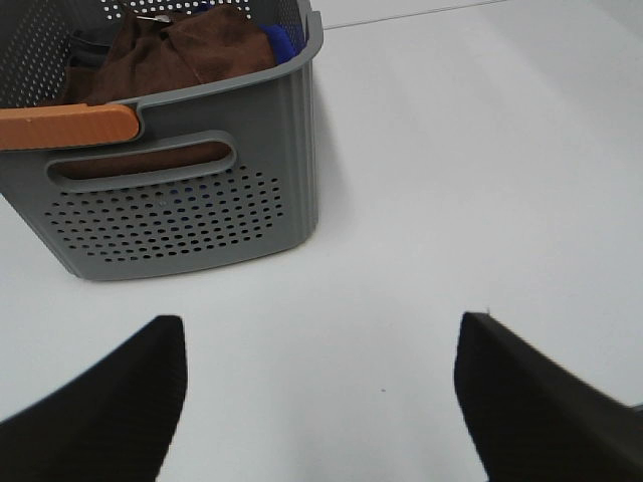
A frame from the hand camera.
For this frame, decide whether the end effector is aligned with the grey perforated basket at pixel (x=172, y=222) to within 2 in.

no

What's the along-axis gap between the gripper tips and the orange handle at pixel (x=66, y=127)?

Roughly 18.6 cm ahead of the tips.

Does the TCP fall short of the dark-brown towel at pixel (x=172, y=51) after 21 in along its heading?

no

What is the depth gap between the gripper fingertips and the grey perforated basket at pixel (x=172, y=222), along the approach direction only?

Approximately 25.2 cm.

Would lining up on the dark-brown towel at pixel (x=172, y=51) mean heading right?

no

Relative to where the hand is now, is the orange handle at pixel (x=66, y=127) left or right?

Left, I think.

